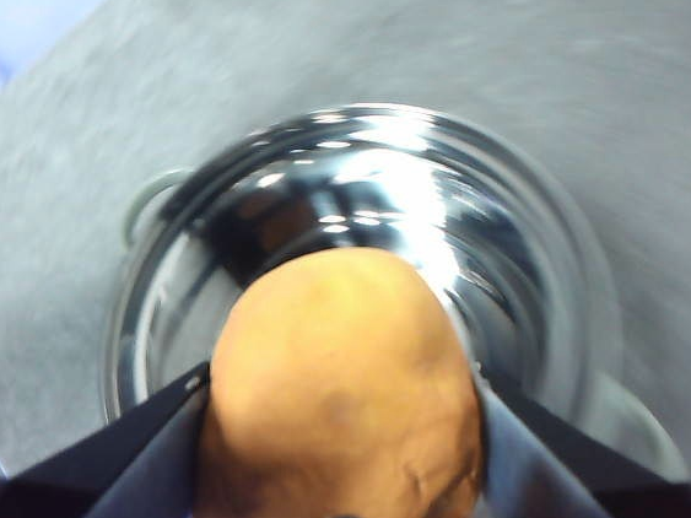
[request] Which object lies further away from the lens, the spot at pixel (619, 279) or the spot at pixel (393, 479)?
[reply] the spot at pixel (619, 279)
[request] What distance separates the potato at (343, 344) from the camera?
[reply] 3.9 in
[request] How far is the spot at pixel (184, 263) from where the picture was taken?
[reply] 12.7 in
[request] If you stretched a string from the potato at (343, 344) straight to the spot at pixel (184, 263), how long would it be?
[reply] 9.6 in
